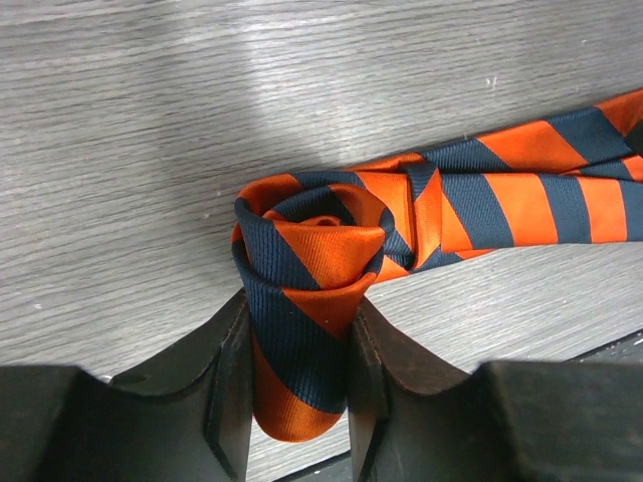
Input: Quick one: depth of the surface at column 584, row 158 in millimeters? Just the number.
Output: 202
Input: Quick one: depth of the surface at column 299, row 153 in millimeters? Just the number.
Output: 154
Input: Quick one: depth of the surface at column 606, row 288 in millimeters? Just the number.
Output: 274
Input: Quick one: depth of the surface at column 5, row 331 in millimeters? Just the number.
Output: 142
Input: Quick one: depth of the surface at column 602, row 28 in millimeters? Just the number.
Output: 179
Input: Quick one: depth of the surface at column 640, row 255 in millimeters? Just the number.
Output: 270
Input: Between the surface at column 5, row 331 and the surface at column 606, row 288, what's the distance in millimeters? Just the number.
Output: 314
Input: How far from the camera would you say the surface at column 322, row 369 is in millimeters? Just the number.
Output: 115
